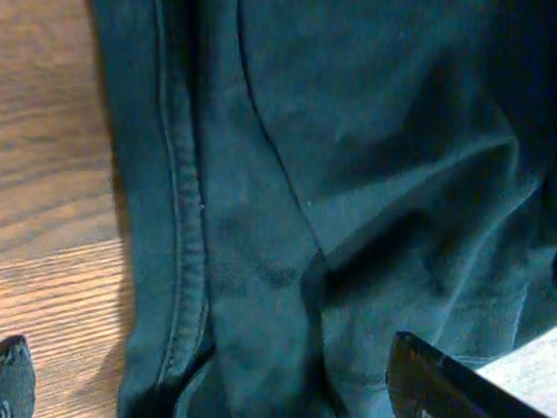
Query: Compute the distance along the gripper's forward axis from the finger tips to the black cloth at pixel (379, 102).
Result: 7.1 centimeters
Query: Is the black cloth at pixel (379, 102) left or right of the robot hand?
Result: right
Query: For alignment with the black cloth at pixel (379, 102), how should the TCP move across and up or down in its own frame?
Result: right: 5.4 centimeters, up: 3.7 centimeters
